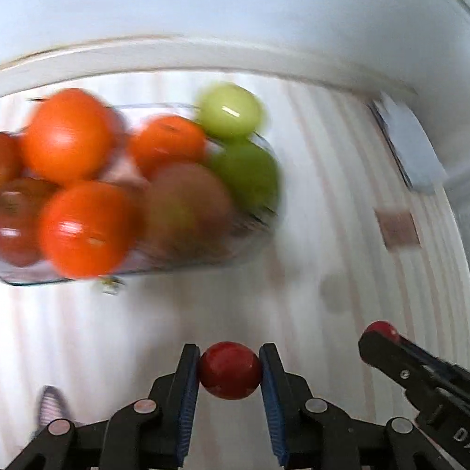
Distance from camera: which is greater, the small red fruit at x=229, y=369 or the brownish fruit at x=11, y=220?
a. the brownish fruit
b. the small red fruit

a

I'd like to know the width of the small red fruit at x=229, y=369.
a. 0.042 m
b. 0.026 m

b

